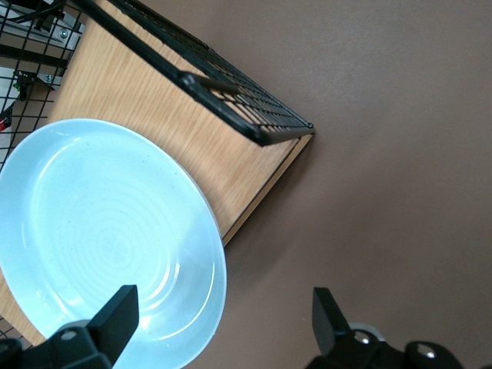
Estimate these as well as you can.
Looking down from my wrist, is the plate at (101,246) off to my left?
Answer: yep
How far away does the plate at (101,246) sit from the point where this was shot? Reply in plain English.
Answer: The z-distance from the camera to the plate at (101,246) is 21.8 cm.
